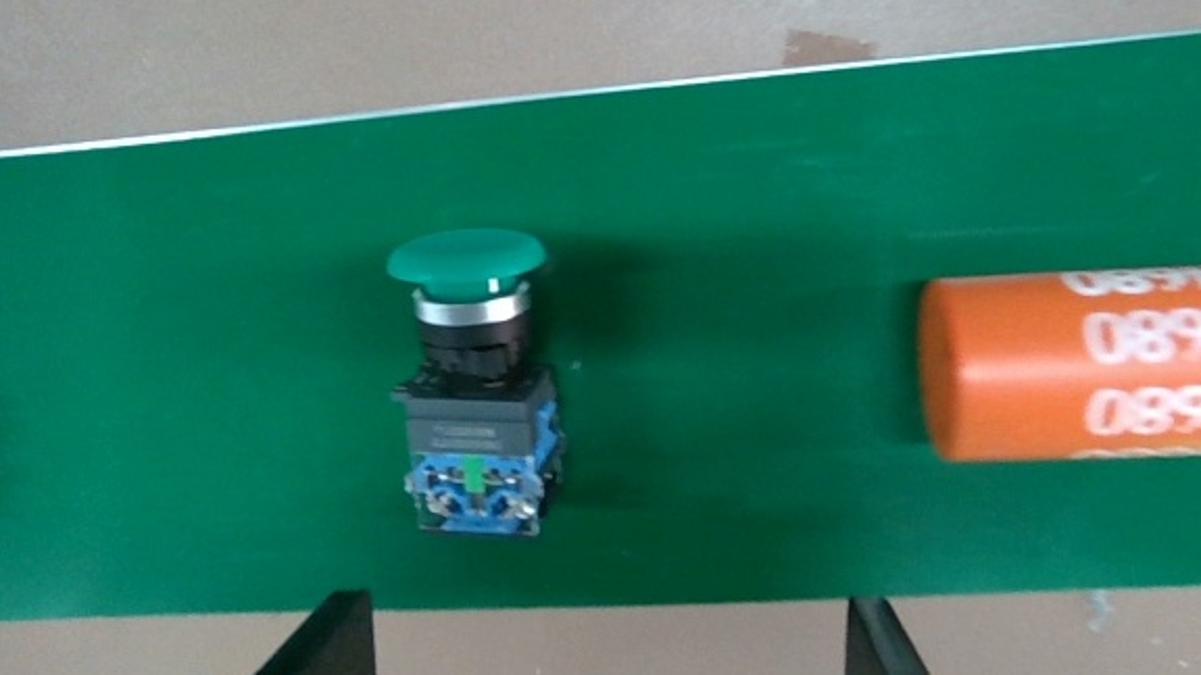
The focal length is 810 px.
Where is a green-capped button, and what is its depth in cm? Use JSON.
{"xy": [459, 267], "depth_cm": 19.1}
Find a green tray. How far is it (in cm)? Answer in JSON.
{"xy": [209, 326], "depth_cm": 22.8}
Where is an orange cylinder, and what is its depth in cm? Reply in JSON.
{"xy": [1195, 361], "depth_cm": 17.2}
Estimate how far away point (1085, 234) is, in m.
0.202
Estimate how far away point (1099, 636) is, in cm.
30.6
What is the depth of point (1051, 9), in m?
0.253
